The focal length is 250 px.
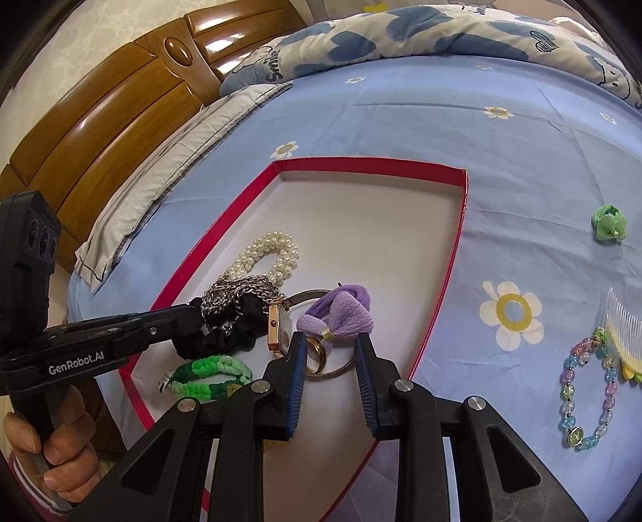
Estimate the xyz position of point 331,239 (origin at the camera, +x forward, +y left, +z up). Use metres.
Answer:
(0.198, -0.004, 0.029)

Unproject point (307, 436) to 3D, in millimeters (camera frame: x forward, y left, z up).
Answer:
(119, 11, -91)

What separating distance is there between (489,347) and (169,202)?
52.3cm

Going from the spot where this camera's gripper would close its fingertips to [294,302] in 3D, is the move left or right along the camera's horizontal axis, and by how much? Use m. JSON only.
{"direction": "left", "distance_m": 0.022}

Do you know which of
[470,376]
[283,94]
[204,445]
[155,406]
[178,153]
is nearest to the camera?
[204,445]

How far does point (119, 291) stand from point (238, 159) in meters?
0.298

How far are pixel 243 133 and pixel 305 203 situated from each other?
356 millimetres

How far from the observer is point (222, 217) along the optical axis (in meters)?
0.230

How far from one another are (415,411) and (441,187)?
181 mm

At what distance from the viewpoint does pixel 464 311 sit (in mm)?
131

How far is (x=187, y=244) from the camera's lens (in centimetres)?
27.7

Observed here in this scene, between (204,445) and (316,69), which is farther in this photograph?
(316,69)

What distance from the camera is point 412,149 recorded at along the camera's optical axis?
23.2cm

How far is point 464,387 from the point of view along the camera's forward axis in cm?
10.7

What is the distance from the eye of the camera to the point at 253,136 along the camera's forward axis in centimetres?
41.3

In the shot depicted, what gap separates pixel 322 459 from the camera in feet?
0.357

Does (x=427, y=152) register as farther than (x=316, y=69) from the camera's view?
No

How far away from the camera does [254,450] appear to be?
0.170ft

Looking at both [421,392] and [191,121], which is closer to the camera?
[421,392]

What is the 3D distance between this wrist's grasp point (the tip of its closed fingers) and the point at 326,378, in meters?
0.024

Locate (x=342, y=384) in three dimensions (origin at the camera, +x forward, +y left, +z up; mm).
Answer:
(131, -9, -62)

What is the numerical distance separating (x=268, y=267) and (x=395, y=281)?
104 millimetres

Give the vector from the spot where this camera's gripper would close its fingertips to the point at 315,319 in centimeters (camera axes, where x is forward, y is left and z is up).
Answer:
(1.0, 0.8, 1.2)

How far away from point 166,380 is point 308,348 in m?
0.119

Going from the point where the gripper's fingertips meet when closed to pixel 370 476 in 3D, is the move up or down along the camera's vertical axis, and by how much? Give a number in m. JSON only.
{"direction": "down", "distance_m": 0.068}

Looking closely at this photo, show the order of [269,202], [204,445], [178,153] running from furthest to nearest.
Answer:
[178,153], [269,202], [204,445]

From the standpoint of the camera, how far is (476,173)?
0.185 m
